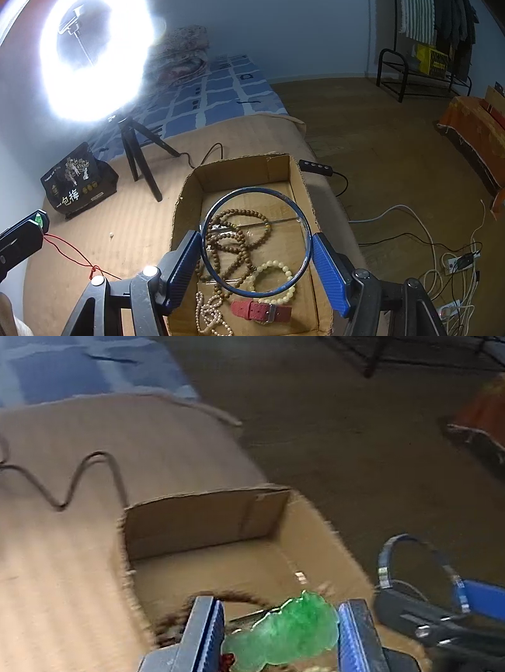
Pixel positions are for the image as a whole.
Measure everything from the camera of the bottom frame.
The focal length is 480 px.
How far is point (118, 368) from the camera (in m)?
0.639
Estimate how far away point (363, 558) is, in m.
1.003
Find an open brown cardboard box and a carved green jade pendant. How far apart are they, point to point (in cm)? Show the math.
Open brown cardboard box: at (196, 516), depth ≈ 38.7 cm
Carved green jade pendant: at (281, 636), depth ≈ 11.6 cm
Difference in the image plane ≈ 6.8 cm
Depth difference = 38.7 - 11.6 = 27.1 cm
Total distance = √(difference in the image plane² + depth difference²) = √(6.8² + 27.1²) = 27.9 cm
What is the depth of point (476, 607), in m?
0.257
